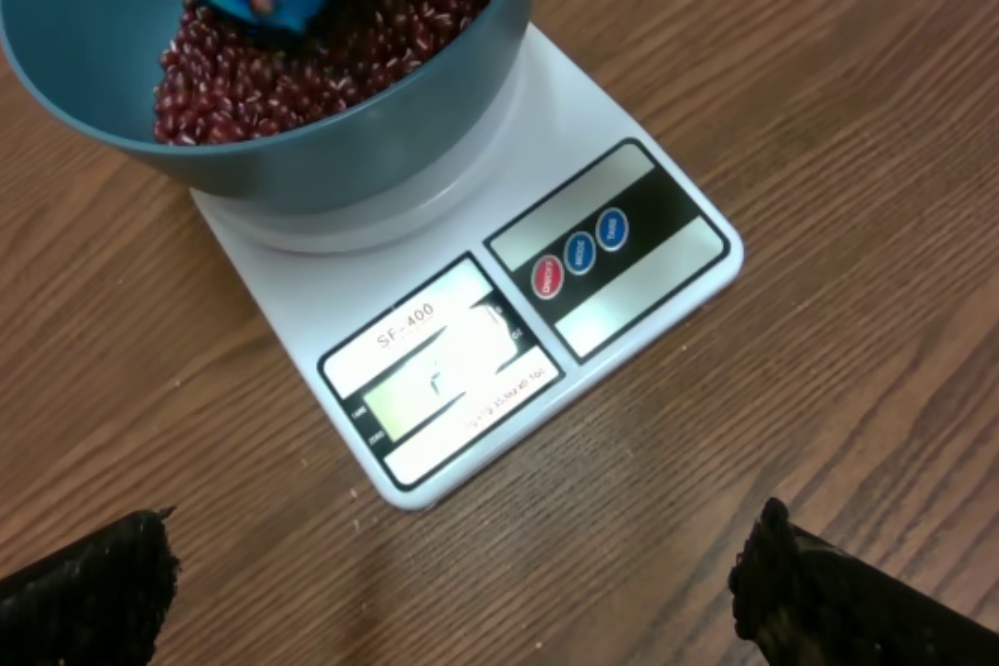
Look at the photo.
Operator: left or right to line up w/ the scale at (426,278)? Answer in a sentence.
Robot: In the photo, the scale at (426,278) is found to the left of the gripper.
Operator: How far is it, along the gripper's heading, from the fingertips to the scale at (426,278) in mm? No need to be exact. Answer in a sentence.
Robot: Counting only the direction the gripper points, the scale at (426,278) is ahead of the jaw tips by 130 mm.
